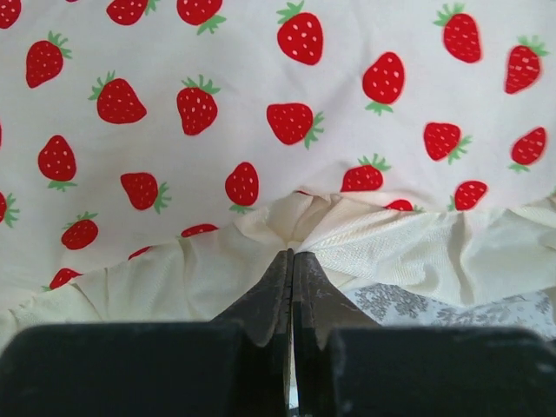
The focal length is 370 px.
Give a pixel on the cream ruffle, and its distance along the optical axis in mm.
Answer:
[195, 270], 170 mm

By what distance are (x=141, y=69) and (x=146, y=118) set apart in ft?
0.058

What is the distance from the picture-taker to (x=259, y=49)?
134 mm

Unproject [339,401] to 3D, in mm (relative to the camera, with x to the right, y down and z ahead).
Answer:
(5, 16, 29)

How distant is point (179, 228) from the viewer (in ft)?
0.532

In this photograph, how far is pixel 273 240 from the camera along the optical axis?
16.1 cm

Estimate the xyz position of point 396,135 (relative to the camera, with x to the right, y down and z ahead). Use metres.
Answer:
(0.046, -0.028, 0.143)

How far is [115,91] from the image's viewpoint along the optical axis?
143 mm

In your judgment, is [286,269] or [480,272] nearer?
[286,269]

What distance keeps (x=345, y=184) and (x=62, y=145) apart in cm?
11.2

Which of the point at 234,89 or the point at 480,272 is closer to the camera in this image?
the point at 234,89

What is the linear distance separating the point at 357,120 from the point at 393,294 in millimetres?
242

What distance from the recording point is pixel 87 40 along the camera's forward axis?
0.460 ft

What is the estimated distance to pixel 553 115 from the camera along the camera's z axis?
0.148 metres

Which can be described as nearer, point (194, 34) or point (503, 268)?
point (194, 34)

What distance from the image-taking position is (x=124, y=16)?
13.7 cm

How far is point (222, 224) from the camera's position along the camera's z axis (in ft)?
0.523

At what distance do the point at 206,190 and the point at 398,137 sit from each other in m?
0.079
